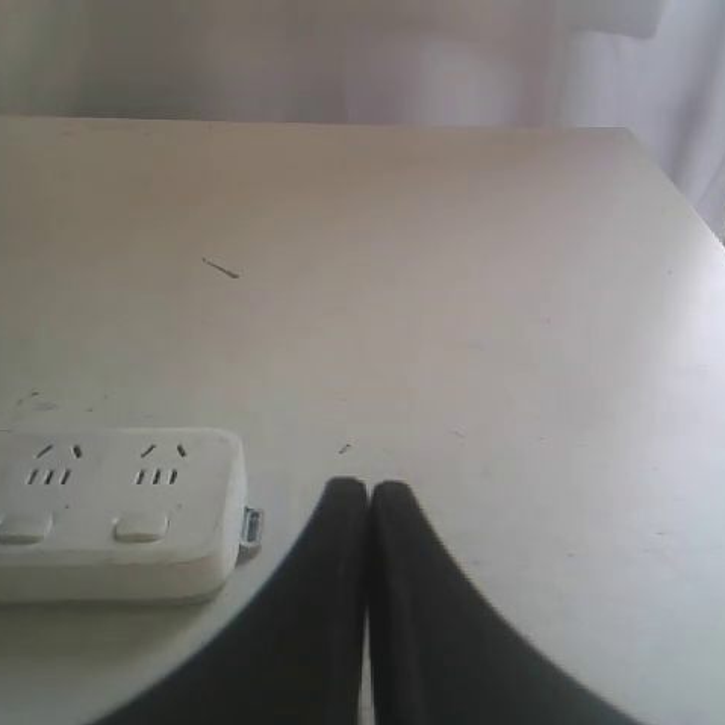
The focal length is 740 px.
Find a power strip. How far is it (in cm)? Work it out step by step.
Location: (109, 513)
Endpoints: (65, 432), (66, 600)
Size in pixels = √((66 - 65)² + (600 - 432)²) = 168 px
Real size ≈ 5.9 cm
Depth = focal length × real size / size in pixels = 740 × 5.9 / 168 = 26.0 cm
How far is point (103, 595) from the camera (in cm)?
25.2
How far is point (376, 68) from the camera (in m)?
0.638
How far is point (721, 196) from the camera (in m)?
0.710
